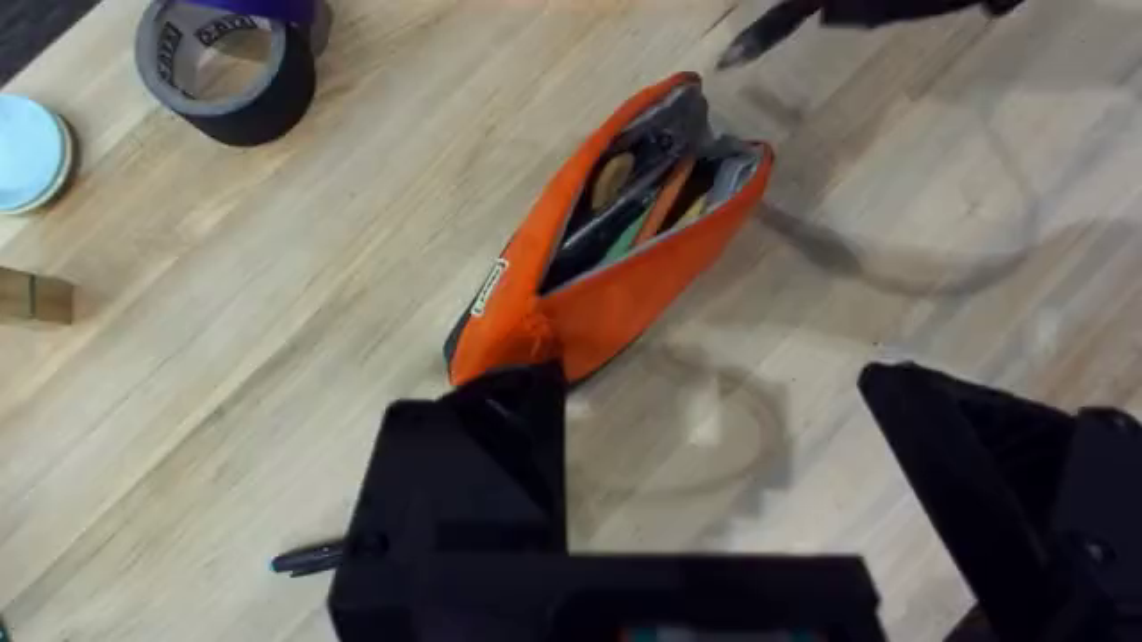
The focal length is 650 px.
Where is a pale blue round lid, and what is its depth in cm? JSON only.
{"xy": [27, 152], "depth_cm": 42.7}
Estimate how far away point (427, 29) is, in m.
0.45
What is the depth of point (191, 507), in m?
0.41
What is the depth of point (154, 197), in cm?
43.6
